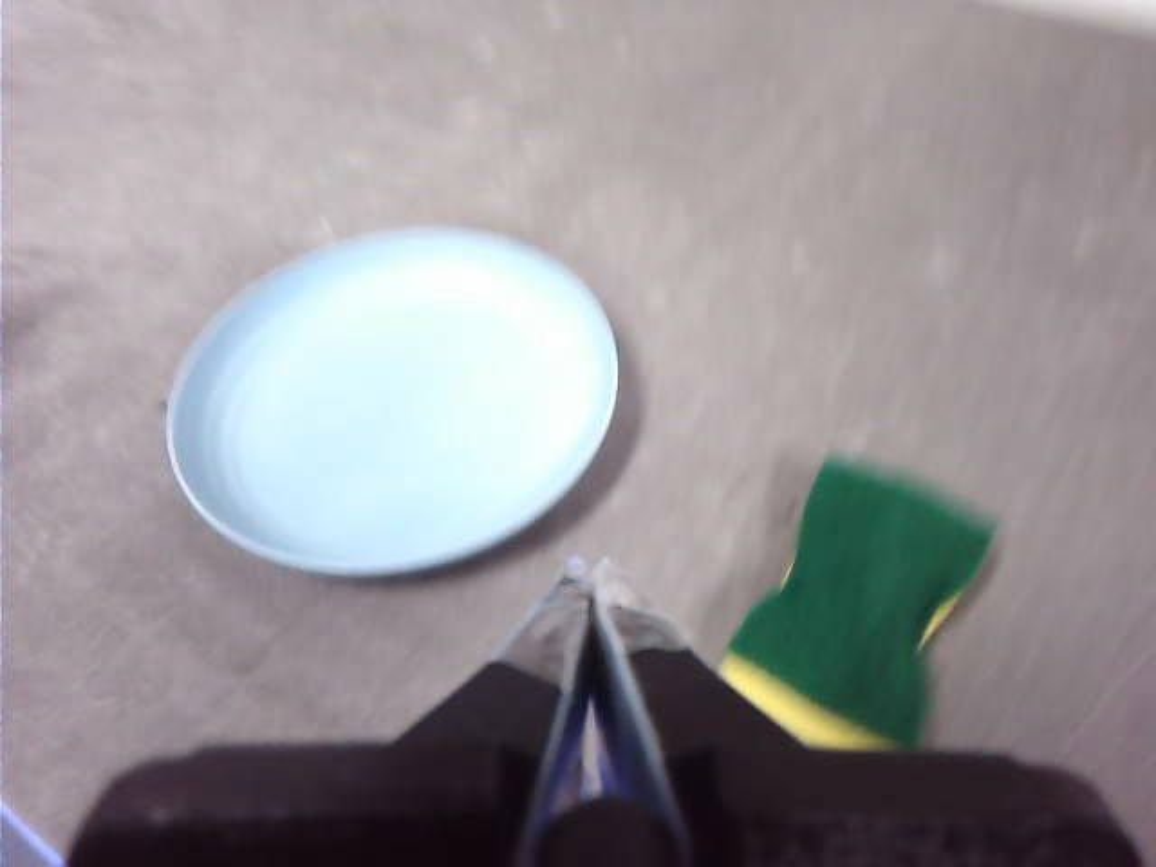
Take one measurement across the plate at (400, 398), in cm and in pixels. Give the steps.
True span: about 19.7 cm
Edge pixels: (169, 455), (614, 350)
Span in pixels = sqrt((614 - 169)^2 + (455 - 350)^2) = 457 px
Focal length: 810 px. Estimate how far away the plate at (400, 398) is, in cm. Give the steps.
Distance = focal length * true span / span in pixels = 810 * 19.7 / 457 = 34.9 cm
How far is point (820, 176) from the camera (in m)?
0.499
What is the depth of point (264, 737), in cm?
29.6
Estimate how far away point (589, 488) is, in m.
0.361
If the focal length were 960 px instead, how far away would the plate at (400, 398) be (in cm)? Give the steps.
Distance = focal length * true span / span in pixels = 960 * 19.7 / 457 = 41.4 cm
